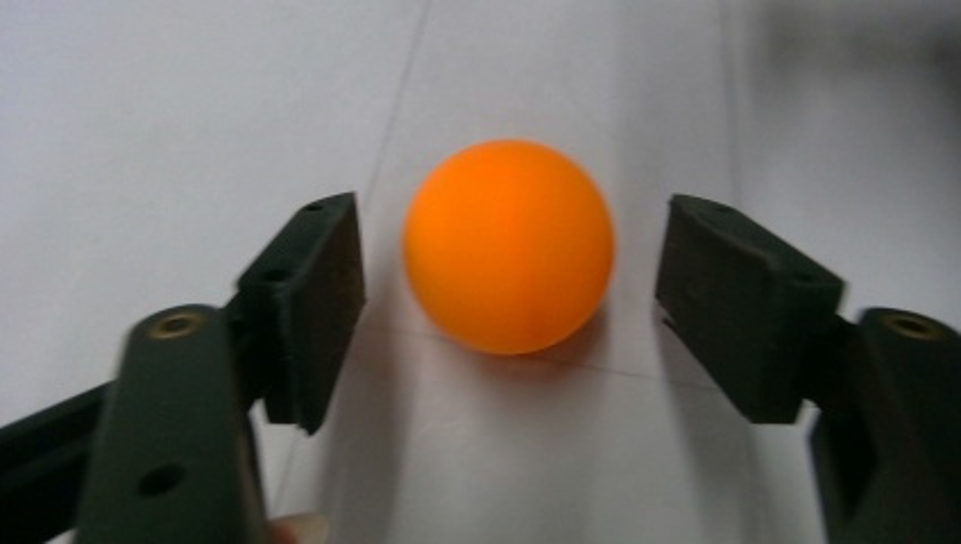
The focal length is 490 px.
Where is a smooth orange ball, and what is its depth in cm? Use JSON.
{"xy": [508, 230], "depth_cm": 7.8}
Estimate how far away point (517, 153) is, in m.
0.086
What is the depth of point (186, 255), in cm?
11.2
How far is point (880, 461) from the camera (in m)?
0.055
